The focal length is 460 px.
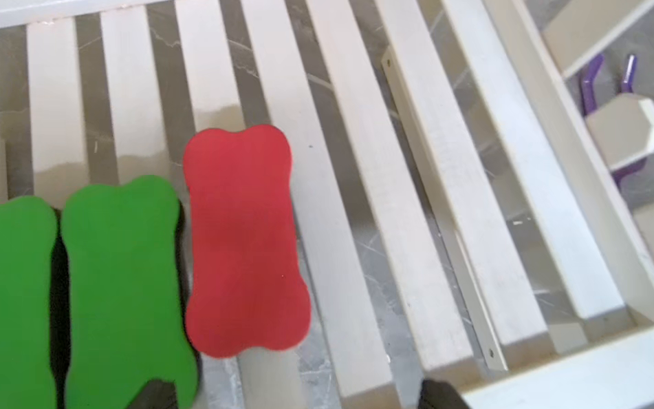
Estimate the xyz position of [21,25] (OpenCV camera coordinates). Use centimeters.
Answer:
(-13.2, -7.2, 18.2)

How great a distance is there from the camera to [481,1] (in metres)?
0.213

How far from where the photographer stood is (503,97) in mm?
201

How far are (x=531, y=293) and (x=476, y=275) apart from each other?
0.020 m

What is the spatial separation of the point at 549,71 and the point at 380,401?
0.448 ft

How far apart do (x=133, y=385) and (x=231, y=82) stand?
0.111 m

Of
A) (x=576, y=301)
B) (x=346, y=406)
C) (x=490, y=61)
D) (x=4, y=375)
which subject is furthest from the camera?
(x=490, y=61)

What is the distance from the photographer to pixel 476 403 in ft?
0.536

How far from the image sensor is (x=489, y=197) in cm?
19.1

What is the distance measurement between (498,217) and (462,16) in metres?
0.087

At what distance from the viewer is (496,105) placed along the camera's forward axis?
0.199 metres

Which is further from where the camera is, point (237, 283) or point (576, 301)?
point (576, 301)

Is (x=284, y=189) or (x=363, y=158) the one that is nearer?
(x=284, y=189)

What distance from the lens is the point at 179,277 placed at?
150 millimetres

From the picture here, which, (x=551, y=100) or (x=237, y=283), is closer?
(x=237, y=283)

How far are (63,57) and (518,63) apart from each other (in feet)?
0.638

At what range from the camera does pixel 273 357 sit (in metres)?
0.161

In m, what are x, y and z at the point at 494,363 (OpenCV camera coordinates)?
(0.059, 0.052, 0.179)

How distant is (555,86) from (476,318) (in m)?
0.092

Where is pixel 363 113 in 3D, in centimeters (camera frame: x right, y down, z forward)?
(1.5, -3.7, 19.2)

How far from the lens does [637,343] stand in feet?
0.573

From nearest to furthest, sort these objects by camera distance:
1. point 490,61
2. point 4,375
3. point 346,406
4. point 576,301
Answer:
point 4,375
point 346,406
point 576,301
point 490,61

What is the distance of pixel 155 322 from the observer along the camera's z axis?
0.464ft
